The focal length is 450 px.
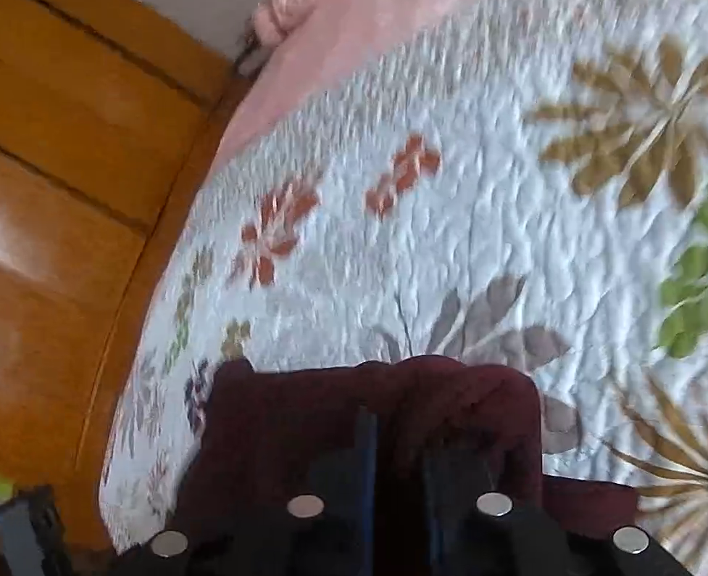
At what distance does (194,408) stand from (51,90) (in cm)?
191.8

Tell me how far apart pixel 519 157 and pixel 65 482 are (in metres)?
1.952

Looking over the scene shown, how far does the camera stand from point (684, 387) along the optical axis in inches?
5.50

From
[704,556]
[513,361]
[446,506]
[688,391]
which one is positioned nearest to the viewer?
[446,506]

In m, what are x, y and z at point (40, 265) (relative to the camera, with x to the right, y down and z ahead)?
(-1.275, -0.104, 1.478)

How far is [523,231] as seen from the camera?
23.6cm

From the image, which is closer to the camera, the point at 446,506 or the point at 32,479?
the point at 446,506

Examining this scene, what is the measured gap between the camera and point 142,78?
6.125ft

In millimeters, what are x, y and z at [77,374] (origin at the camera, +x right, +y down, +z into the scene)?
(-1135, 334, 1534)

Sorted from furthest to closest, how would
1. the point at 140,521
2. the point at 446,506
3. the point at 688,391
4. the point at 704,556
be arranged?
the point at 140,521 > the point at 688,391 > the point at 704,556 > the point at 446,506

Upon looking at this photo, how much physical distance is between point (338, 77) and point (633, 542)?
2.088 feet

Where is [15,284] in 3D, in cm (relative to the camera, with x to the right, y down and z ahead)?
(-135.8, -3.2, 139.8)

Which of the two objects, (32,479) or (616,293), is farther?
(32,479)

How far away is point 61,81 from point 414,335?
2.151m

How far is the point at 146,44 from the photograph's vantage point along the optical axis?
188.5cm

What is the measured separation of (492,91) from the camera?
0.306m

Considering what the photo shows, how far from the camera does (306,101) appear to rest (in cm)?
62.8

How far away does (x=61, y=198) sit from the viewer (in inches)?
61.32

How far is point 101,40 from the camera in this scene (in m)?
1.711

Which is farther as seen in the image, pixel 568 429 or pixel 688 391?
pixel 568 429

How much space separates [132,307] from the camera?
67.99 inches

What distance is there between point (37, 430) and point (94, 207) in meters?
0.949

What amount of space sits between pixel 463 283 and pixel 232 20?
2.358m
